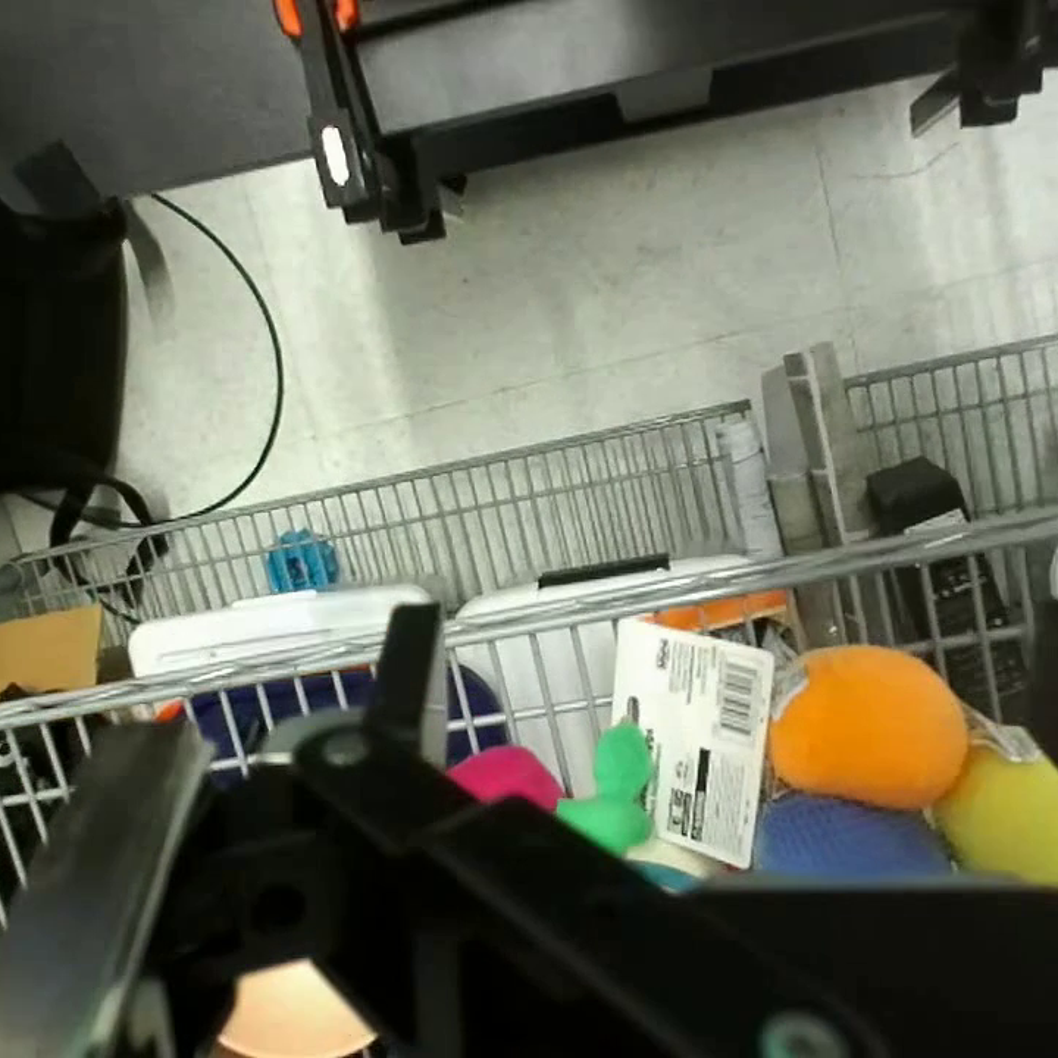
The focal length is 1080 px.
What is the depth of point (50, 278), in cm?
108.9
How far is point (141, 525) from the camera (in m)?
1.275
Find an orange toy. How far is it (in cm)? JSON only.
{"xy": [867, 744], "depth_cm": 44.7}
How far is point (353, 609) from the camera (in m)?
0.980
